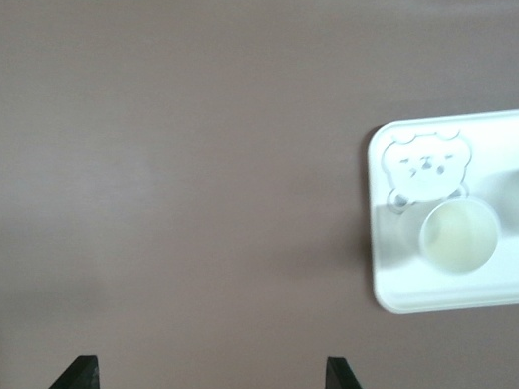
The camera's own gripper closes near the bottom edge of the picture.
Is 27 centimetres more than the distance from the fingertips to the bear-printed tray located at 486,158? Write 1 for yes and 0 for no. 0
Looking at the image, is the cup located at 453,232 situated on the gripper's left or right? That's right.
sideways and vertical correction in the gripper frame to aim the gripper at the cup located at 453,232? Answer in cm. To line the gripper up with the cup located at 453,232 in its own frame, it should move 26.4 centimetres right and 3.7 centimetres up.
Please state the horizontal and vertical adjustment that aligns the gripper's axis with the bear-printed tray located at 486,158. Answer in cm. The gripper should go 29.7 centimetres right and 12.2 centimetres up.
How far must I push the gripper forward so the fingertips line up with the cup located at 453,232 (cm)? Looks like 28.9 centimetres.
